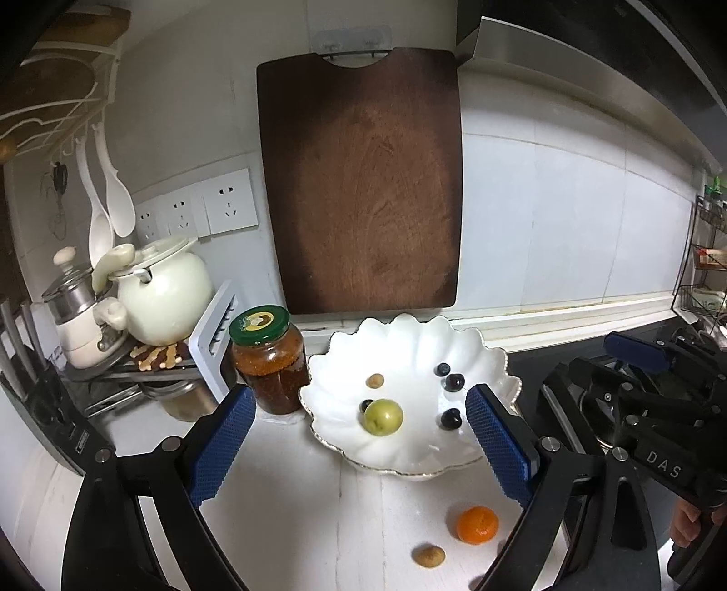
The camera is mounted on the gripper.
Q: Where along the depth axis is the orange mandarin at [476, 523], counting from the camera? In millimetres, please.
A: Roughly 198 millimetres
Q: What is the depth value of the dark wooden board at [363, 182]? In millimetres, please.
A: Roughly 342 millimetres
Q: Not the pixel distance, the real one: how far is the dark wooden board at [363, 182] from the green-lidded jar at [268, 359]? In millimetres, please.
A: Roughly 258 millimetres
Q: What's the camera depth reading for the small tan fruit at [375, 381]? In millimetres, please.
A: Roughly 417 millimetres
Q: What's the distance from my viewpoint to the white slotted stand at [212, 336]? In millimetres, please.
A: Roughly 318 millimetres
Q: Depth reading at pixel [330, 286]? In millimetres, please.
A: Roughly 419 millimetres
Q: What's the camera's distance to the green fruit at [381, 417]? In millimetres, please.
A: Roughly 327 millimetres
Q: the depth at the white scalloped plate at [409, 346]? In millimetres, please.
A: Roughly 462 millimetres
